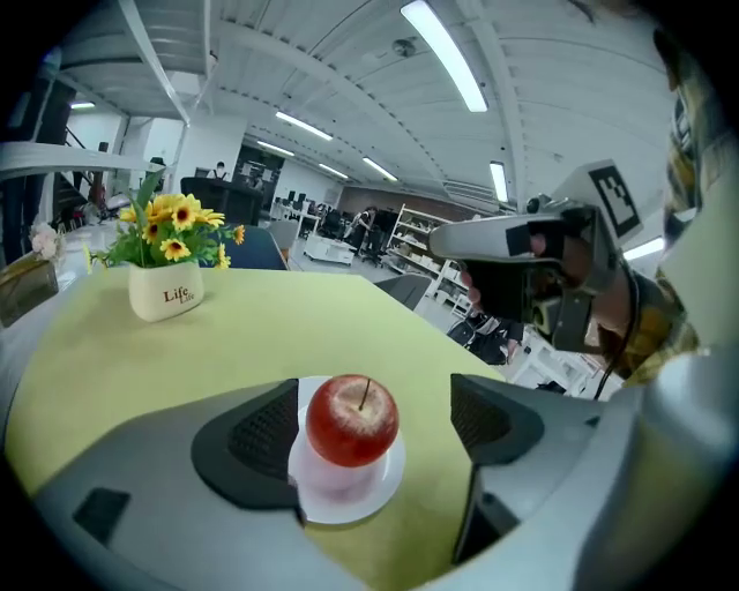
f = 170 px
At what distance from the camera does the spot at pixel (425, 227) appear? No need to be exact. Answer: 447 cm
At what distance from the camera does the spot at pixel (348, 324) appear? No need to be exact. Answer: 35 cm
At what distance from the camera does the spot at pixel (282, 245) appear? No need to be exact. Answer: 147 cm
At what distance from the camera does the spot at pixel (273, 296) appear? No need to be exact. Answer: 34 cm
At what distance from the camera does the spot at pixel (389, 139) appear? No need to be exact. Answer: 283 cm
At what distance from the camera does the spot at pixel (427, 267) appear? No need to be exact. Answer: 442 cm
